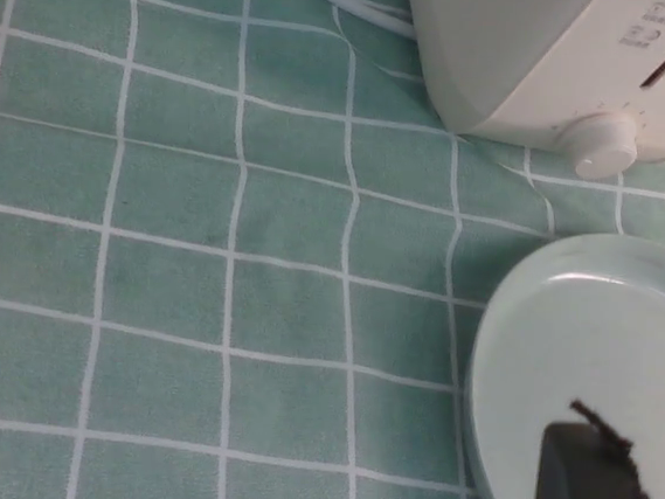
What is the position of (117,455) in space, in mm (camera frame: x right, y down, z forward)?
(-68, 65, 335)

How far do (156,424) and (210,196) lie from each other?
0.093 m

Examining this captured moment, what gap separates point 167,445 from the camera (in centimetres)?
34.4

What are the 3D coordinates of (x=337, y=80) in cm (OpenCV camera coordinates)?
(0.2, -7.3, 45.1)

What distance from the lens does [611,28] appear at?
0.389 meters

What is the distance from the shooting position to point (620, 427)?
0.423 m

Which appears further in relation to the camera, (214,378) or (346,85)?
(346,85)

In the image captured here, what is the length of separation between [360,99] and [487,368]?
0.128 metres

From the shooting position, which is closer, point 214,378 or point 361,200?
point 214,378

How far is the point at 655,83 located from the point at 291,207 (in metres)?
0.153

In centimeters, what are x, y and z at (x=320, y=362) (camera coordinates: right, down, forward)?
(-0.4, 4.1, 38.5)

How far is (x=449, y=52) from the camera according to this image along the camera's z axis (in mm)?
441

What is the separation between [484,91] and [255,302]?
0.128 m

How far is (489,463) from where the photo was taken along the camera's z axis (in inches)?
15.08

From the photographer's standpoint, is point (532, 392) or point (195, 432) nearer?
point (195, 432)

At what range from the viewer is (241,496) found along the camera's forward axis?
0.349 meters

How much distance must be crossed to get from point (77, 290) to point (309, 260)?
9.2cm

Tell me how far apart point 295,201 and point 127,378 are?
4.04 inches

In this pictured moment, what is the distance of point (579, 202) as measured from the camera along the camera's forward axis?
48.1 cm

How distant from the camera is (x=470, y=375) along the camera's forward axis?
38.4 cm

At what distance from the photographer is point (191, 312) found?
371 millimetres
